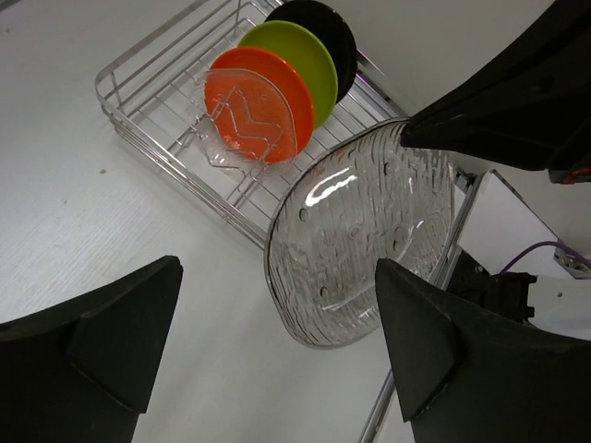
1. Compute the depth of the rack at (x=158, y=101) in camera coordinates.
48.6 centimetres
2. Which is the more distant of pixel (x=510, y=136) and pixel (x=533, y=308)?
pixel (x=533, y=308)
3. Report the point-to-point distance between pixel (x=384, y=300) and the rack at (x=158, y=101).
45.5 centimetres
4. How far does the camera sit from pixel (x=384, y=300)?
13.2 centimetres
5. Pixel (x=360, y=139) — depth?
20.0 centimetres
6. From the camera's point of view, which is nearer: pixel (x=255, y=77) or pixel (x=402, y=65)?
pixel (x=255, y=77)
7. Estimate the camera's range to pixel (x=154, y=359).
12.3 centimetres
